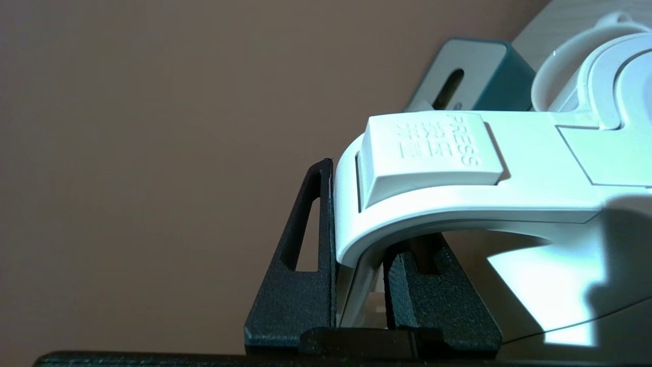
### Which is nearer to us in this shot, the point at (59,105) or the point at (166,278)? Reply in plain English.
The point at (59,105) is nearer.

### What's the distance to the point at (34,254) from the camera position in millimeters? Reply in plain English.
I'd estimate 419 millimetres.

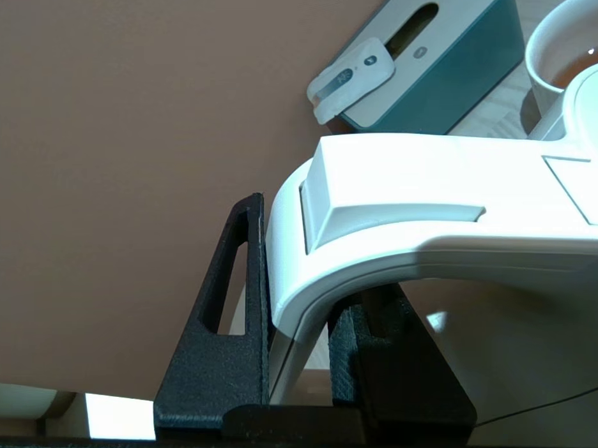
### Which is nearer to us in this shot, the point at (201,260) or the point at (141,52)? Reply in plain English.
The point at (141,52) is nearer.

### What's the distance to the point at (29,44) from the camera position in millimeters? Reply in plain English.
I'd estimate 333 millimetres.

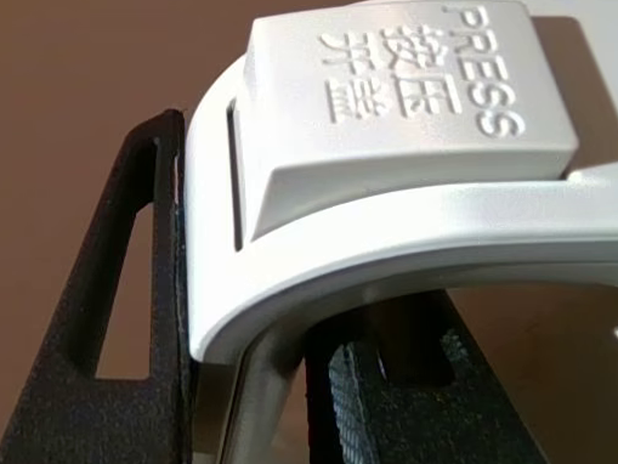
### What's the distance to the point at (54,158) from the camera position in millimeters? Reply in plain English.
I'd estimate 449 millimetres.

